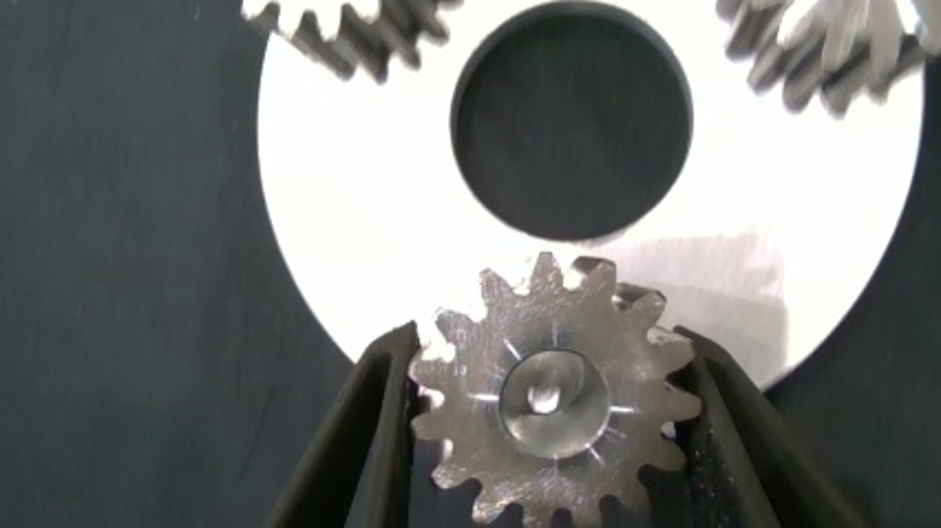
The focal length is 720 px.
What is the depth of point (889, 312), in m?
0.15
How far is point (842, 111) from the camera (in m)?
0.14
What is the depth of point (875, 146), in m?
0.14
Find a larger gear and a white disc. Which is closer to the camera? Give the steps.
Larger gear: at (562, 403), depth ≈ 10.3 cm
White disc: at (758, 244), depth ≈ 14.9 cm
Compare the depths: 10.3 < 14.9
Answer: larger gear
